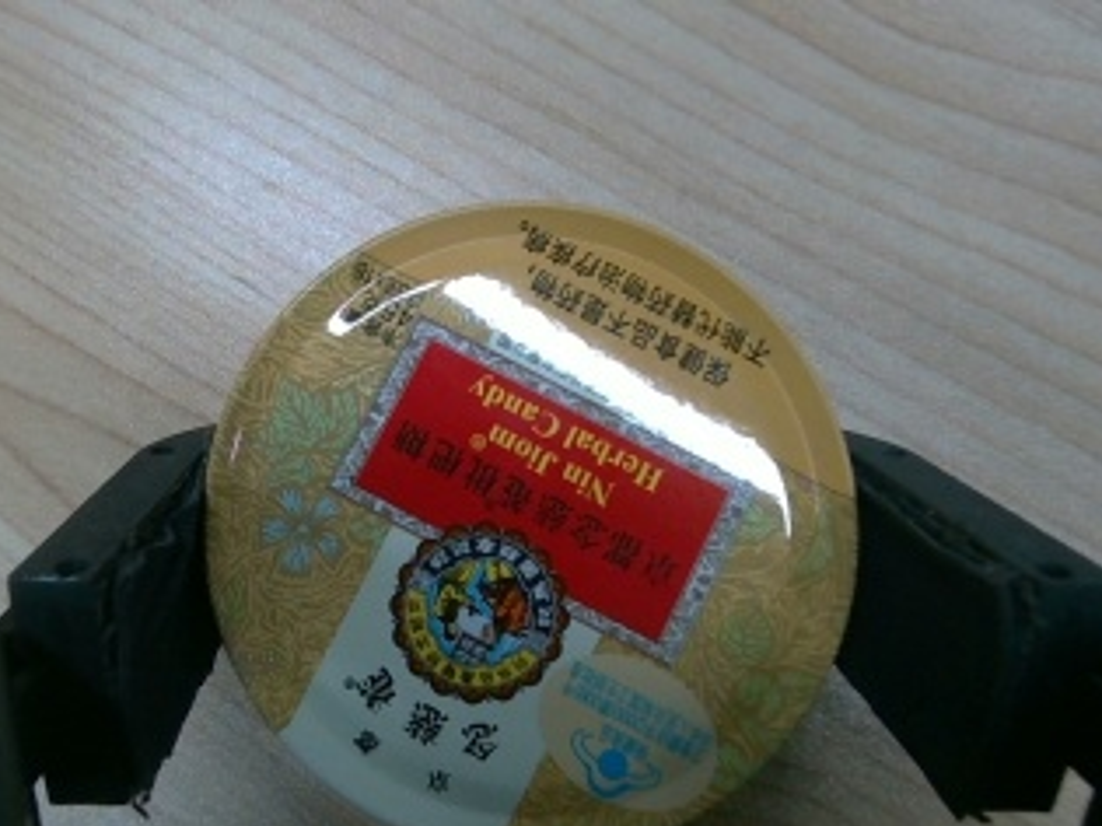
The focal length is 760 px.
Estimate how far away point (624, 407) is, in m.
0.07
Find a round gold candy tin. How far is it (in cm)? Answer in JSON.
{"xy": [533, 516], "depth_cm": 6.9}
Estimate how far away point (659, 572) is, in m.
0.07
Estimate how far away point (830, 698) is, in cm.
10.1
